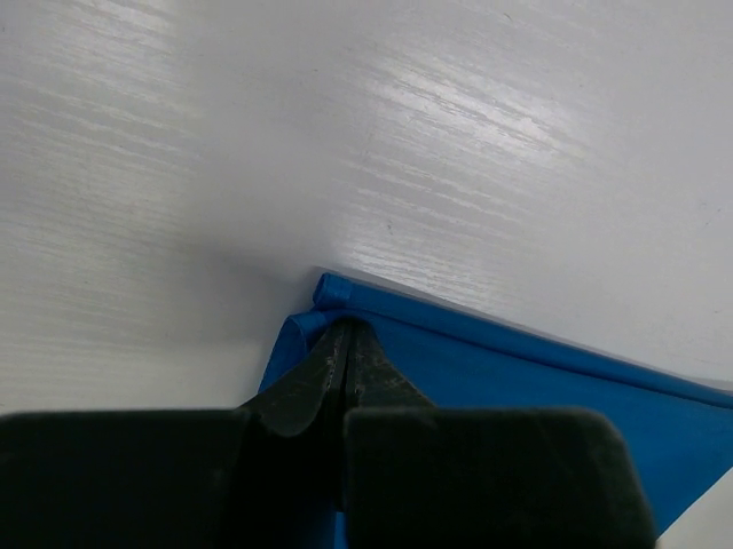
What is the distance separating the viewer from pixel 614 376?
0.20m

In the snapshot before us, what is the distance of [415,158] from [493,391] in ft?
0.33

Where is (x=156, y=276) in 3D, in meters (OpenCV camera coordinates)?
(-0.063, -0.001, 0.131)

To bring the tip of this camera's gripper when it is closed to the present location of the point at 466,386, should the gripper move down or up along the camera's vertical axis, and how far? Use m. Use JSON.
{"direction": "down", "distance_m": 0.025}

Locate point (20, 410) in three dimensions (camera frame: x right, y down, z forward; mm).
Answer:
(-111, 41, 140)

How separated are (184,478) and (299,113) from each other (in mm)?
108

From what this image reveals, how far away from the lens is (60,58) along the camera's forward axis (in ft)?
0.34

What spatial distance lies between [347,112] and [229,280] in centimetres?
6.1

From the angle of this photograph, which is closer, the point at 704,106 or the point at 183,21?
the point at 183,21

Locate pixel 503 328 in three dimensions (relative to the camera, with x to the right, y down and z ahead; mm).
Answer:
(50, 18, 168)

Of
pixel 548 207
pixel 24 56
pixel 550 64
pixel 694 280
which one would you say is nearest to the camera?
pixel 24 56

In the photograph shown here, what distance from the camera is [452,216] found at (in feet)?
0.47

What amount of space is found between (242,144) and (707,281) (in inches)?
7.50

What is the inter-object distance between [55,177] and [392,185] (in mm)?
90

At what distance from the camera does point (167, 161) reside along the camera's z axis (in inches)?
4.66

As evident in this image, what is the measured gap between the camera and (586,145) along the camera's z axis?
14.4 centimetres

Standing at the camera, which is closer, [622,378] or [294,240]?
[294,240]

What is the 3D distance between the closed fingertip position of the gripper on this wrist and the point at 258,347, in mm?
32

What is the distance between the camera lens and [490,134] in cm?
13.5

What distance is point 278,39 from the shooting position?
11.2cm

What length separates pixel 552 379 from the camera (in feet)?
0.61

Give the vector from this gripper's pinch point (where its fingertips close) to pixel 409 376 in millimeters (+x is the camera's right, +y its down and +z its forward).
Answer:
(21, 20, 20)

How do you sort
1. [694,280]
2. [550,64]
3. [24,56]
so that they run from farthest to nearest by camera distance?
[694,280] > [550,64] > [24,56]

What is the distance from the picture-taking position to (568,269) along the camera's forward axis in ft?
0.54

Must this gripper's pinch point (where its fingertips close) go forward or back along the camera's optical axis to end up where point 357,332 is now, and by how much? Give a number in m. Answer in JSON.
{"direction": "back", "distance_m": 0.021}
